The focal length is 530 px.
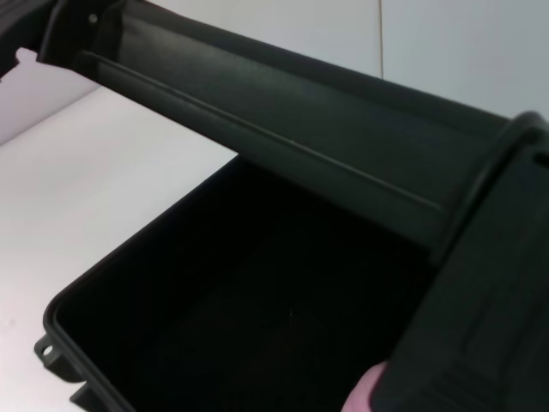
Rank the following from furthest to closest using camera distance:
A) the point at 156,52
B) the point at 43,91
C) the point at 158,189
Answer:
the point at 43,91 > the point at 158,189 > the point at 156,52

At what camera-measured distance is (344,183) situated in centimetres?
10.6

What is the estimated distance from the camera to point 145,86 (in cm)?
14.8

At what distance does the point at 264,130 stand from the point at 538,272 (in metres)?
0.066

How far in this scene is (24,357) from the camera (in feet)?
1.322

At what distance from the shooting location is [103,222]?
0.486m

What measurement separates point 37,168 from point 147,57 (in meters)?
0.458

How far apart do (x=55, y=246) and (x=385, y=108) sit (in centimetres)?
43.1

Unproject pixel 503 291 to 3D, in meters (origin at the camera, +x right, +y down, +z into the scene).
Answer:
(0.034, 0.013, 0.075)

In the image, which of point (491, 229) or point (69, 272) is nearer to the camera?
point (491, 229)

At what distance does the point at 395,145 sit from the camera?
0.334 feet

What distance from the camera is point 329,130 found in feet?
0.366

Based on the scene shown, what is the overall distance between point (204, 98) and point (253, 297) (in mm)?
259

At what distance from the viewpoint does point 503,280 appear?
0.247 feet

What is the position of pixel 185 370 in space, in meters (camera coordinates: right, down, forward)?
(-0.049, 0.110, 0.348)

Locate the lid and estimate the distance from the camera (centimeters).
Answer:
[283,112], 12.0 centimeters

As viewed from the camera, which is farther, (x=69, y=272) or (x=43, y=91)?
(x=43, y=91)

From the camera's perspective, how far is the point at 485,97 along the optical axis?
45.1cm
